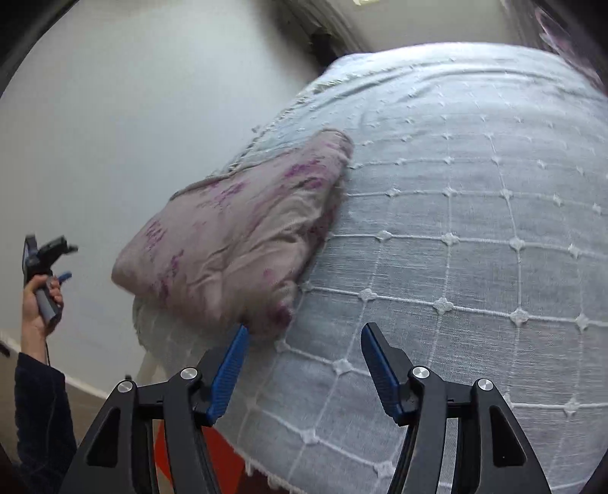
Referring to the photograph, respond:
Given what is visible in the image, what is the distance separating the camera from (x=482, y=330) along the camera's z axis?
0.508 ft

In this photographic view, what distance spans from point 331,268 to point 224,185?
0.841ft

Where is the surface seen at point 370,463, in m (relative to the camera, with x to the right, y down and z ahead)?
(0.054, 0.164, 0.141)

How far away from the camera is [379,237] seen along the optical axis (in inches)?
10.24

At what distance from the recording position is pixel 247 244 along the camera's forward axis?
233 millimetres

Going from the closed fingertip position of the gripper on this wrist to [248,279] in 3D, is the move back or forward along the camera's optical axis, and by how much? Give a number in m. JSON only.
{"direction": "forward", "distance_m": 0.074}

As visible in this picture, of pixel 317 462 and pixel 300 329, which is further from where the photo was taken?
pixel 300 329

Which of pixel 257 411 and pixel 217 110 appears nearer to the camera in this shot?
pixel 257 411

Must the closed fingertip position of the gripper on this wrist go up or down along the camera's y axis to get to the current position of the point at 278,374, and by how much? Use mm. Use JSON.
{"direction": "down", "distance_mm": 75}

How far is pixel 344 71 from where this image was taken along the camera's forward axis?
0.756 meters

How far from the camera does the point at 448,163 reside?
0.264 meters

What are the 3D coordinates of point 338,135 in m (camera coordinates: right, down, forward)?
(0.048, -0.201, 0.312)

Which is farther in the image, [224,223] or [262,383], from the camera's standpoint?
[224,223]

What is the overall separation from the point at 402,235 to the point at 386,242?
2.0 cm

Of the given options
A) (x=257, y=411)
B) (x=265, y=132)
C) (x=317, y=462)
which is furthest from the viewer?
(x=265, y=132)

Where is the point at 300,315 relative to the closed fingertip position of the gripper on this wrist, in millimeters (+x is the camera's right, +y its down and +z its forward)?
(-7, 15, 125)

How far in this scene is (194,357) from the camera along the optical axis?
0.289 metres

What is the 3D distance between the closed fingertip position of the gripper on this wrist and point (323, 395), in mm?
107

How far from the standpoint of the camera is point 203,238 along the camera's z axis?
282 millimetres

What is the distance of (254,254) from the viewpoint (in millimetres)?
217

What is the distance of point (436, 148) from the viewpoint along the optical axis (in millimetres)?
289

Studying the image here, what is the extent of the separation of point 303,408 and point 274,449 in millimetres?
57

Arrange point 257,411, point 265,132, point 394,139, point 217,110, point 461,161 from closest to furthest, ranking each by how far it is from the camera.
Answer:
point 257,411, point 461,161, point 394,139, point 265,132, point 217,110

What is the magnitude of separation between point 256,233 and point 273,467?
0.802 feet

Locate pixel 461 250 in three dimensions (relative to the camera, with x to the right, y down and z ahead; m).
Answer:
(0.157, -0.018, 0.201)

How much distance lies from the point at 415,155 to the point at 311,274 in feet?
0.809

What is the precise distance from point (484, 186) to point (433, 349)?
214 millimetres
